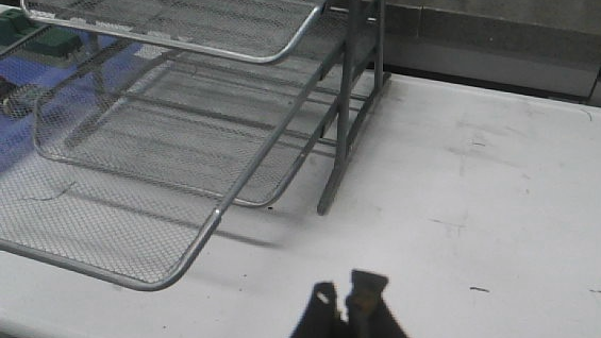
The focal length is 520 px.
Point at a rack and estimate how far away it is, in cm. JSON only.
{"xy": [195, 99], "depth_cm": 61.2}
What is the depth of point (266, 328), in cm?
38.9
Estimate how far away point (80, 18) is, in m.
0.43
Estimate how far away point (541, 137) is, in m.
0.61
